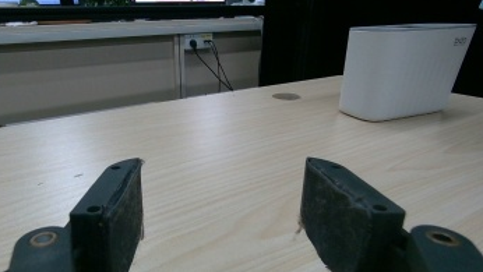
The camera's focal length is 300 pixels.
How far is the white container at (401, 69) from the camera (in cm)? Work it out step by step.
Actual size ≈ 14.8 cm
Edge pixels: (344, 72), (458, 72)
Size in the image = 458 - 344 = 114 px
Distance from the camera = focal length × actual size / size in the image = 300 × 14.8 / 114 = 38.9 cm
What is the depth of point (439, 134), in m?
0.35
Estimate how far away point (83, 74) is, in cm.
145.3
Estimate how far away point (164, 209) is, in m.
0.23
